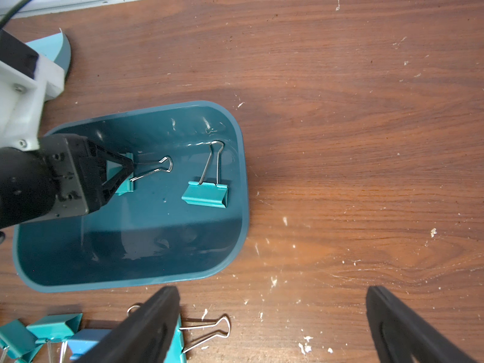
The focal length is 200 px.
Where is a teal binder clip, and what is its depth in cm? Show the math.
Location: (207, 194)
Edges: (203, 205), (211, 141)
Span in the image = √((211 - 203)² + (205 - 141)²) = 64 px
Physical span ≈ 8.4 cm
Depth = focal length · physical span / span in the image = 200 · 8.4 / 64 = 26.2 cm
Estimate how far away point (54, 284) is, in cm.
20.5
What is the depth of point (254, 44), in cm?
31.8
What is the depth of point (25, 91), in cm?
17.9
